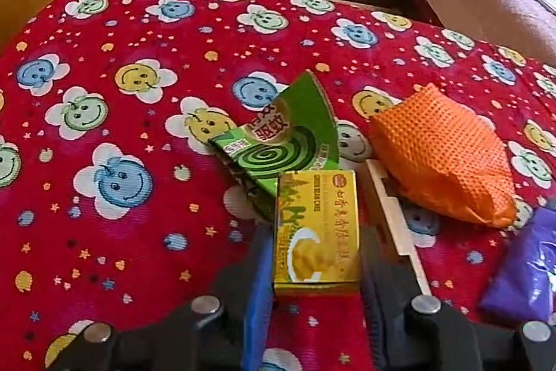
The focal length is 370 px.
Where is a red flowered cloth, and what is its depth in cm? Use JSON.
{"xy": [74, 198], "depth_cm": 13.6}
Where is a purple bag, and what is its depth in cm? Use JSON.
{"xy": [522, 290], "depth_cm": 14.0}
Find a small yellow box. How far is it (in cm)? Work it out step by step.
Location: (317, 206)
Edge pixels: (275, 232), (358, 232)
Apparent size = 358 − 275 = 83 px
Real size ≈ 2.6 cm
Distance = focal length × real size ÷ apparent size = 370 × 2.6 ÷ 83 = 11.6 cm
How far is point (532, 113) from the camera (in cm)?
27.7
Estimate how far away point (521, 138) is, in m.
0.249
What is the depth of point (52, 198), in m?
0.132
